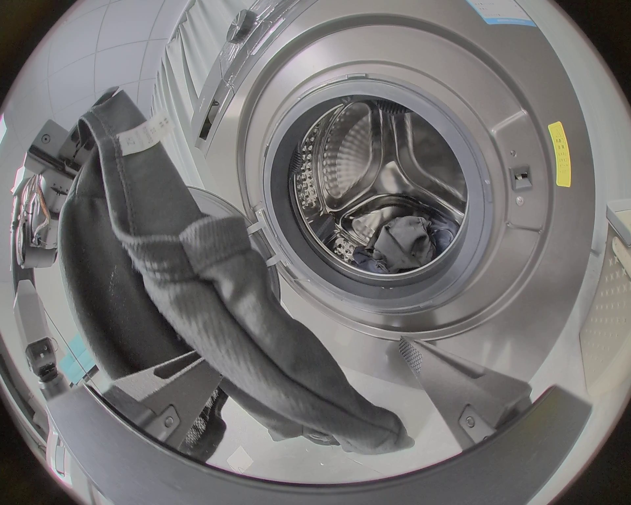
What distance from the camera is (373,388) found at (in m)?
0.38

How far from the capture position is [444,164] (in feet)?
1.04

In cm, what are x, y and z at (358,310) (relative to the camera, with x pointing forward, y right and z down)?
(30.0, 7.8, 10.7)

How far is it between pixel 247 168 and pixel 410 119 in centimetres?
38.5

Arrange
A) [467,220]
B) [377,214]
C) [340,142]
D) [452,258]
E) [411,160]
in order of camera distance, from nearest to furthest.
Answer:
[467,220]
[452,258]
[411,160]
[340,142]
[377,214]

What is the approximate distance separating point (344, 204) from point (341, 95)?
1.354 ft

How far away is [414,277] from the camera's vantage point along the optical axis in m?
0.26

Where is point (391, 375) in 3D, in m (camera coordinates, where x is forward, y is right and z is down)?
(0.348, 0.189, 0.311)

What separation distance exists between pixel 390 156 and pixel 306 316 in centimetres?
45.8

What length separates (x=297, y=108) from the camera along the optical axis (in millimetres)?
167

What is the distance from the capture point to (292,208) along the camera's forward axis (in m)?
0.34

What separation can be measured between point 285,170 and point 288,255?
163mm

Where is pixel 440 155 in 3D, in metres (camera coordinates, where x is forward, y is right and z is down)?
(0.312, 0.292, -0.225)

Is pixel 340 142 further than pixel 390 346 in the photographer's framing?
Yes

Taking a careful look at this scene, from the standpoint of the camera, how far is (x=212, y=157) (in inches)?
12.49

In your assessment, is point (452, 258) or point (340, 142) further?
point (340, 142)

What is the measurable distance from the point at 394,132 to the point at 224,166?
395 mm

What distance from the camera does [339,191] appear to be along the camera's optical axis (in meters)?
0.53

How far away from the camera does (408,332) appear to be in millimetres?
251

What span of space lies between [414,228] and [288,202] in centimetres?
25.4

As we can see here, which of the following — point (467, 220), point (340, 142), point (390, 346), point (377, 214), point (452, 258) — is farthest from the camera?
point (377, 214)

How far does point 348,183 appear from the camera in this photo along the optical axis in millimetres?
492

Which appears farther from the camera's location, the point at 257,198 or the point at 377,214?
the point at 377,214
